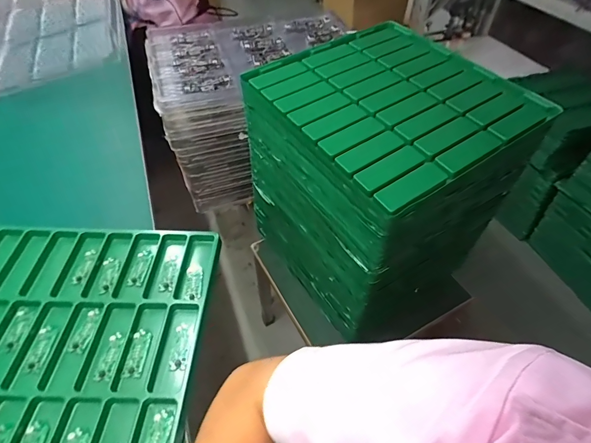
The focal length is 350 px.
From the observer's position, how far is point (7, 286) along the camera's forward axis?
0.489m

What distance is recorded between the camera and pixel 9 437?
380mm

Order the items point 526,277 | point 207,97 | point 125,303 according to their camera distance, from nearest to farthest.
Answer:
1. point 125,303
2. point 207,97
3. point 526,277

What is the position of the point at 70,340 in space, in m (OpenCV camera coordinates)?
(-0.285, 0.150, 0.449)

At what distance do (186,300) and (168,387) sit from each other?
0.365ft

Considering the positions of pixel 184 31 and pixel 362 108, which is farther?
pixel 184 31

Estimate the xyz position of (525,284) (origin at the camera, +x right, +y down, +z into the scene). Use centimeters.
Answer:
(79.2, 21.9, 120.5)

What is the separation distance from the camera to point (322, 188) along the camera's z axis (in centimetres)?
55.7

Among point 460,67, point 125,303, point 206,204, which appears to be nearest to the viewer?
point 125,303

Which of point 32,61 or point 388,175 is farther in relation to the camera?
point 32,61

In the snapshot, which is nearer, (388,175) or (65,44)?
(388,175)

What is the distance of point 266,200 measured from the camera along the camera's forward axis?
0.794 metres

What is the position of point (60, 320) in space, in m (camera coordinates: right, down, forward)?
(-0.309, 0.131, 0.467)

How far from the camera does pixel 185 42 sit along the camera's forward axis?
965mm

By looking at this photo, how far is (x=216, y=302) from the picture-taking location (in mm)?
1241

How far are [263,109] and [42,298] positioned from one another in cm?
43.3

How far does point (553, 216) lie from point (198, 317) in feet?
4.346

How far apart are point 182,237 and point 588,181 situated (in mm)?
1214

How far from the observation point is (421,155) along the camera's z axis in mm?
510

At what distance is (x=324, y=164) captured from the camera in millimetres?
524

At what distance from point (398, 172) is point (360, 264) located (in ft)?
0.529

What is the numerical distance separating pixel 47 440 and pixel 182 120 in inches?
24.47

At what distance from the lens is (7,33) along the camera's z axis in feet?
3.056
